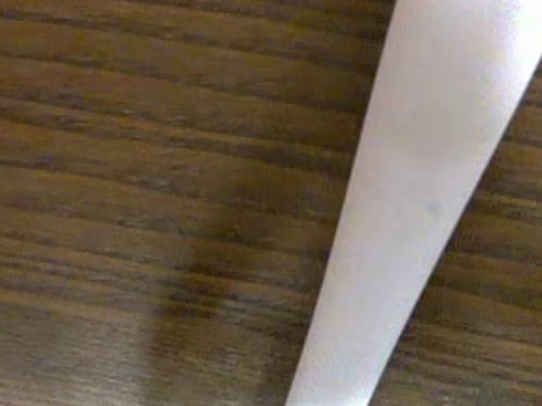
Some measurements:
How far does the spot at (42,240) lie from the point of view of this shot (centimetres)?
11.5

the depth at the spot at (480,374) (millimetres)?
96

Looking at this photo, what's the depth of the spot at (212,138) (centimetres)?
10.4

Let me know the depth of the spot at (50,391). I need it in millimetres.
119

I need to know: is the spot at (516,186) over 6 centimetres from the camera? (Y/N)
Y

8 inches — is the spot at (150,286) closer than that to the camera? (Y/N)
Y

